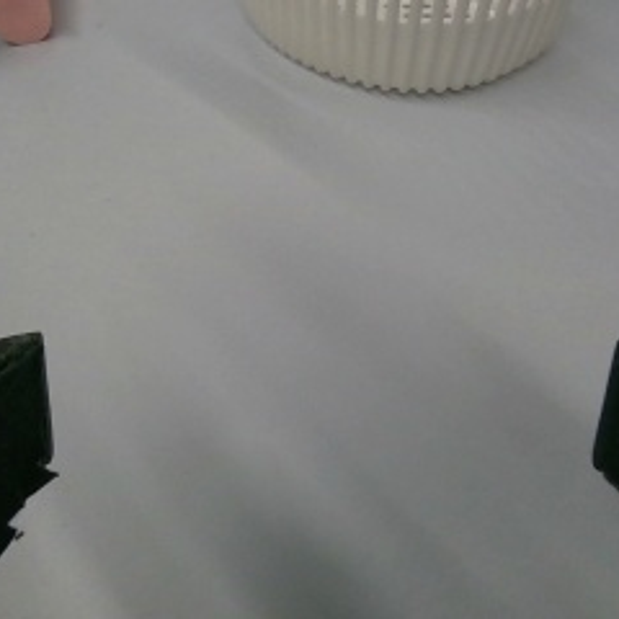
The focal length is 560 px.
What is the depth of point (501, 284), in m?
0.172
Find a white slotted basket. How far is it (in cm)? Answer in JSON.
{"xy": [403, 45], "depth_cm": 20.6}
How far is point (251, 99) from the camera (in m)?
0.231
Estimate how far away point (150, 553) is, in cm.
13.6
